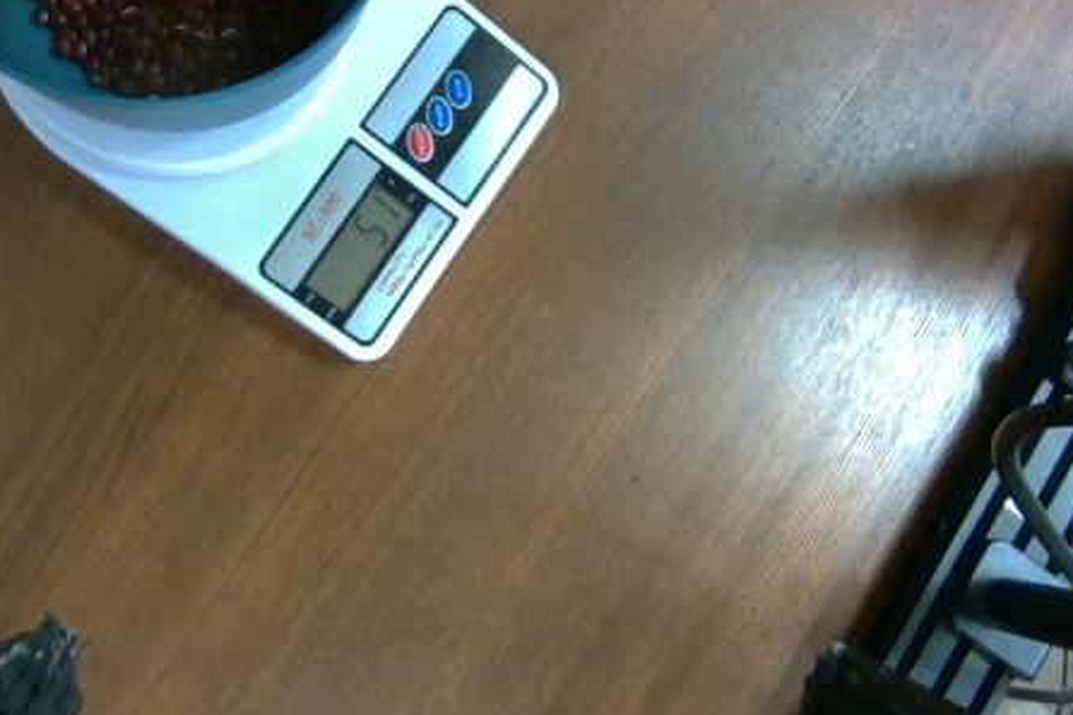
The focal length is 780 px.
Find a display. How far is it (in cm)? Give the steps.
Position in the image: (374, 227)
Opposite edges: (326, 297), (395, 198)
Size in the image = √((395 − 326)² + (297 − 198)²) = 121 px
Physical size ≈ 5.0 cm
Distance from the camera = focal length × physical size / size in the image = 780 × 5.0 / 121 = 32.2 cm
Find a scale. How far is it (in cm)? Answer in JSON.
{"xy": [325, 196], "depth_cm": 31.8}
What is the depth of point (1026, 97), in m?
0.392
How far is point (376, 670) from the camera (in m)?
0.334
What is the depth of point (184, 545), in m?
0.325
